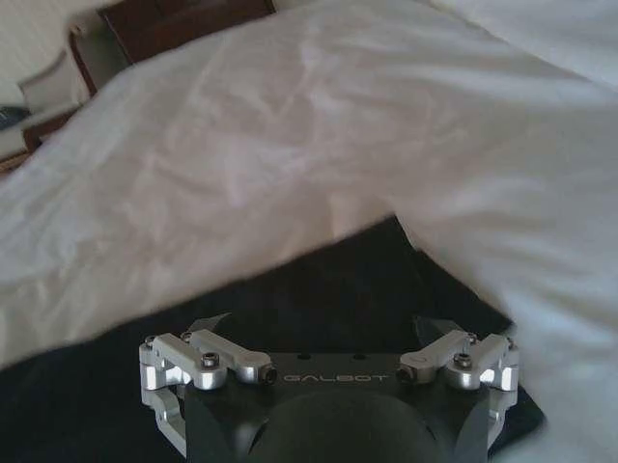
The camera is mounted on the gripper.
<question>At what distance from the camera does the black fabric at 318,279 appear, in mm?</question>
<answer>270mm</answer>
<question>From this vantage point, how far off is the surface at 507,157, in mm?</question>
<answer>316mm</answer>
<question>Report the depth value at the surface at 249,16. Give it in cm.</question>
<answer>266.7cm</answer>
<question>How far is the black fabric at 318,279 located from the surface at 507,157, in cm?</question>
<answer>19.3cm</answer>
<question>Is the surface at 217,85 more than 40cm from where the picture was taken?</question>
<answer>yes</answer>
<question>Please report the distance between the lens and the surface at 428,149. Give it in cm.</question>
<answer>36.8cm</answer>
